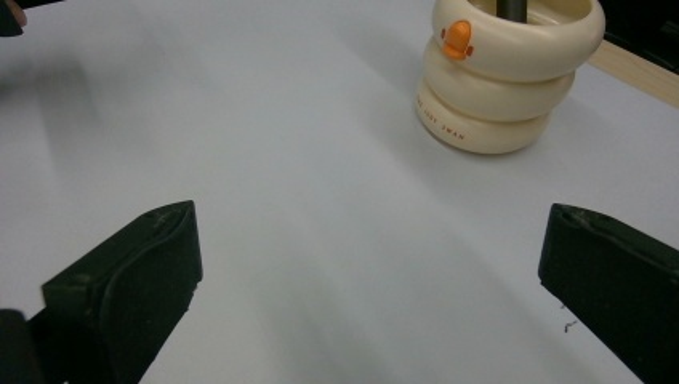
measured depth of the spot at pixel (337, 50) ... 35 cm
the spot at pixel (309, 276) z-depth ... 21 cm
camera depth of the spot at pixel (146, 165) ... 26 cm
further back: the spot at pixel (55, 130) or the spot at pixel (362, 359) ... The spot at pixel (55, 130)
